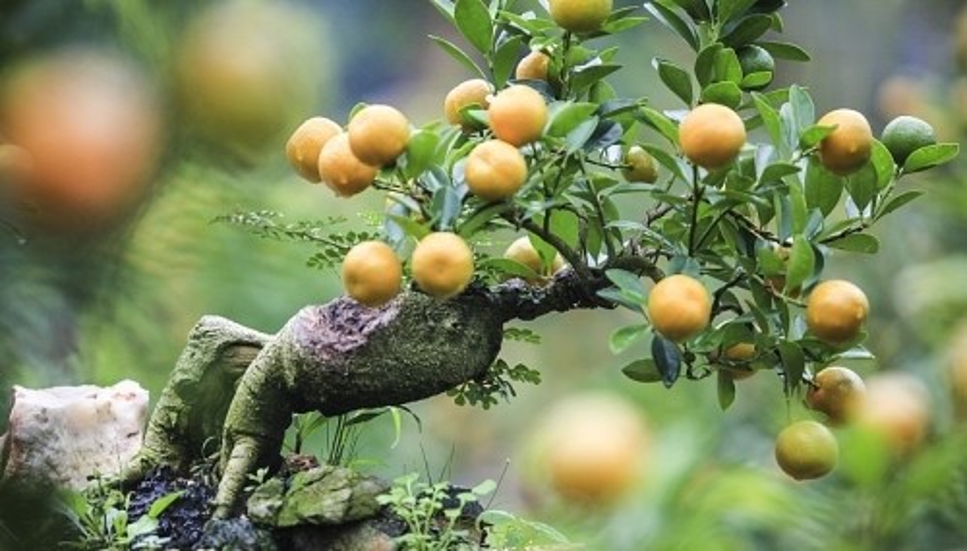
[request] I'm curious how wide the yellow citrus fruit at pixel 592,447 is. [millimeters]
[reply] Maybe 33 millimeters.
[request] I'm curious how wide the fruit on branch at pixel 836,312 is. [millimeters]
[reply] Maybe 33 millimeters.
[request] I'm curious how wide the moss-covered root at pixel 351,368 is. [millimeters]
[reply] Maybe 69 millimeters.
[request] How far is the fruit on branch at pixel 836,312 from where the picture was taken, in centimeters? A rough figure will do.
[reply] Depth: 97 centimeters.
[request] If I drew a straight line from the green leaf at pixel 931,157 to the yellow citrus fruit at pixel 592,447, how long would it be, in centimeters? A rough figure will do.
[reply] Estimated: 56 centimeters.
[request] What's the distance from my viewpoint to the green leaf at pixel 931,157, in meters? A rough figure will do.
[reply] The camera is 1.06 meters from the green leaf at pixel 931,157.
